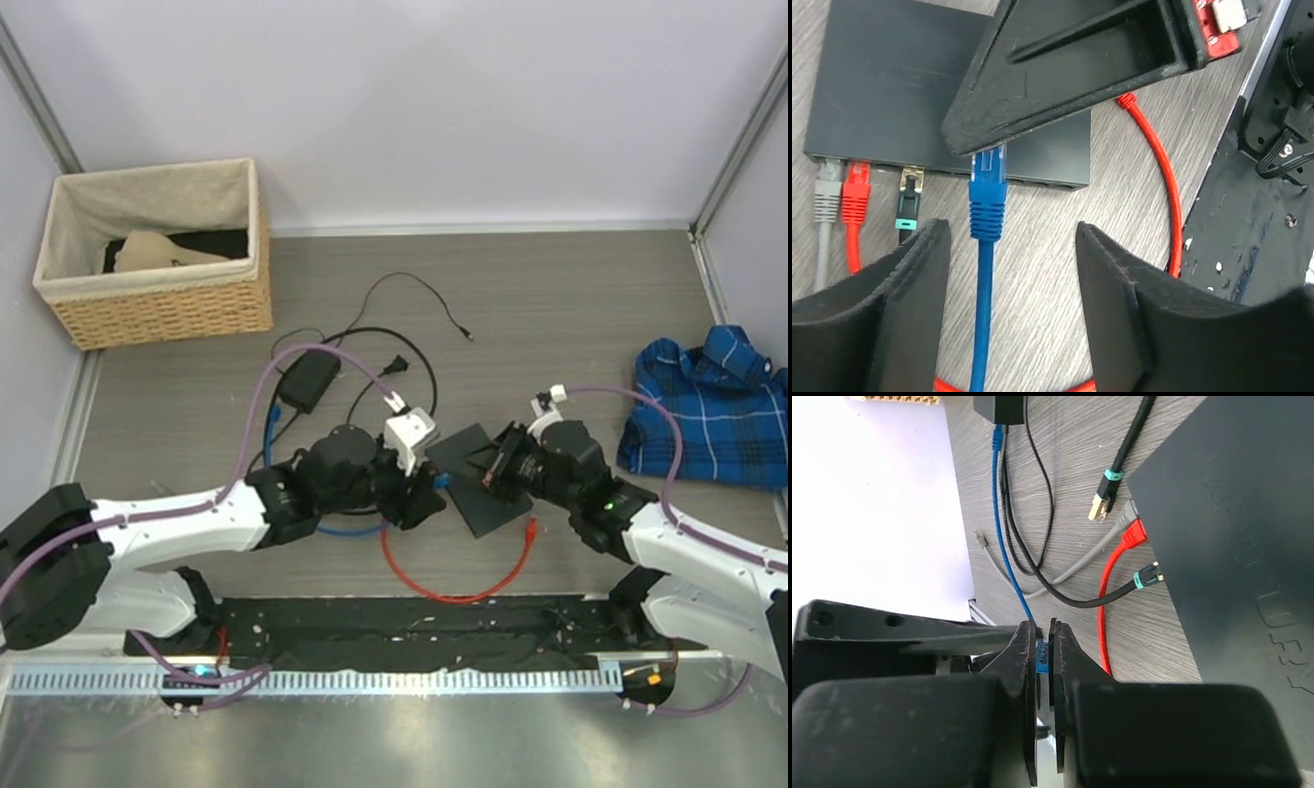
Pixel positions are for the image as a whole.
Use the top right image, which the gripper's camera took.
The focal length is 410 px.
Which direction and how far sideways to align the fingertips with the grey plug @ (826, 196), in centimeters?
left: 9.8 cm

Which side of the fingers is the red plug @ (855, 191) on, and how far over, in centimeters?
left: 8.5 cm

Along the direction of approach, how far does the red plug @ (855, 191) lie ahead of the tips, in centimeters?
5.2 cm

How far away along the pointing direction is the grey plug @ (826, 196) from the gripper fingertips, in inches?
1.9 in

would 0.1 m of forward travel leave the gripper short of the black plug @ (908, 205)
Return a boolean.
false

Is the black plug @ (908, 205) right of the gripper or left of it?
left

